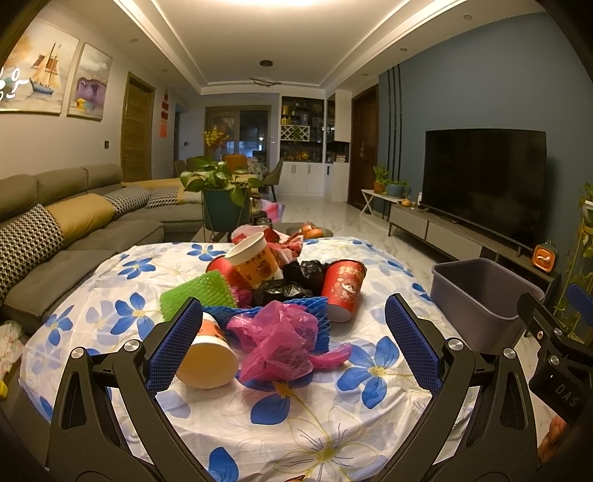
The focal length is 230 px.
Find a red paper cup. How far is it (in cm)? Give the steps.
Position in the image: (344, 275)
Edges: (323, 284), (358, 295)
Size in pixels = √((358 - 323)² + (295 - 284)²) = 37 px
Actual size ≈ 5.6 cm
Depth = focal length × actual size / size in pixels = 230 × 5.6 / 37 = 34.8 cm
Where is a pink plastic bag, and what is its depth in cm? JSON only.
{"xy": [278, 339], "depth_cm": 19.8}
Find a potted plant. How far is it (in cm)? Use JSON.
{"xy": [225, 193], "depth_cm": 71.6}
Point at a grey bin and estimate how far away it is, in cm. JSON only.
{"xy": [480, 283], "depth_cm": 43.3}
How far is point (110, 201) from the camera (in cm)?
145.3
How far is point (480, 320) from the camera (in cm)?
25.1
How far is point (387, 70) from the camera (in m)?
2.630
